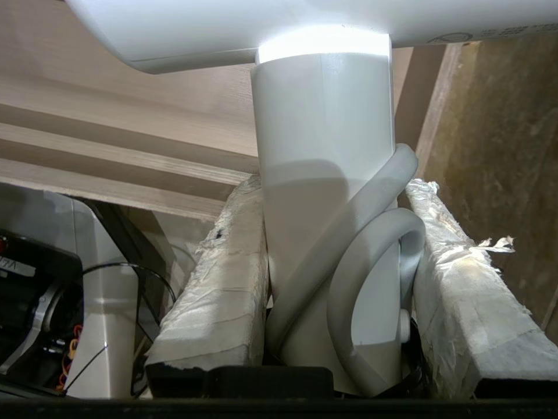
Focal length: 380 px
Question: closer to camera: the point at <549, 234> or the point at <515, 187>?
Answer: point at <549, 234>

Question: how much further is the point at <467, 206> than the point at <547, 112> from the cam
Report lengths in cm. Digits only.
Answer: 13.3

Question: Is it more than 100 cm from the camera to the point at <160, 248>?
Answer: nope

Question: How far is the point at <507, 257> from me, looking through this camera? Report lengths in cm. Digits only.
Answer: 41.5

